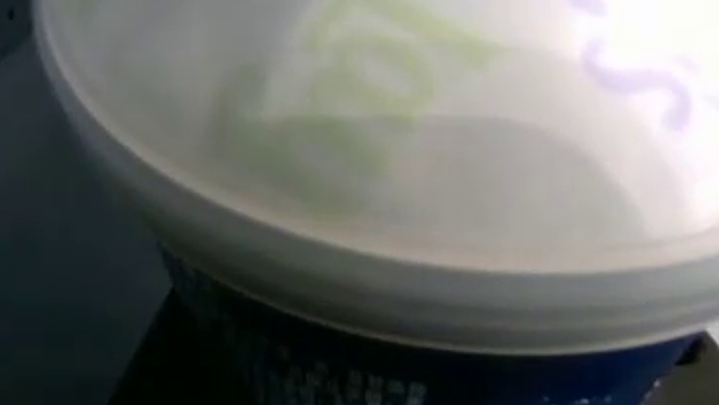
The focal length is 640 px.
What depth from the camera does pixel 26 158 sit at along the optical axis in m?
0.301

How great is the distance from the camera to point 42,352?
0.790ft

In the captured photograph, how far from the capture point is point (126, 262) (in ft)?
0.881

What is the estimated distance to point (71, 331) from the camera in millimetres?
248

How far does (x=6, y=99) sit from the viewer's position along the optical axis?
12.80 inches

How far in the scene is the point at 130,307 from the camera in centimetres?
25.6
